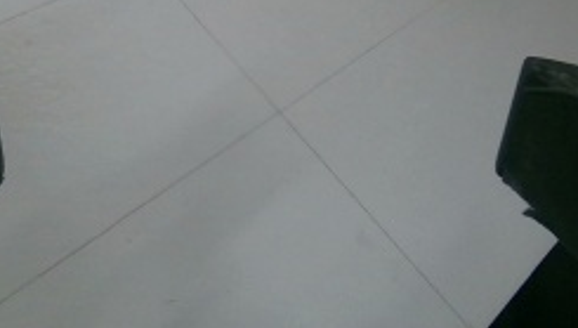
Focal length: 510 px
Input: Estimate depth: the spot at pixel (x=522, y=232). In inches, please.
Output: 8.7in.
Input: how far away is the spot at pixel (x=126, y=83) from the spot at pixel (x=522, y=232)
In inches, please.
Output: 6.6in.
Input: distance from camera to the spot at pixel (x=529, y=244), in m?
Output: 0.220m.
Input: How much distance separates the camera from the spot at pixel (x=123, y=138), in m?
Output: 0.182m.
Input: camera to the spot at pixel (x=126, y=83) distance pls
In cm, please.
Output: 19.1cm.
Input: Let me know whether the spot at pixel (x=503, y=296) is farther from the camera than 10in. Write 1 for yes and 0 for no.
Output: 0
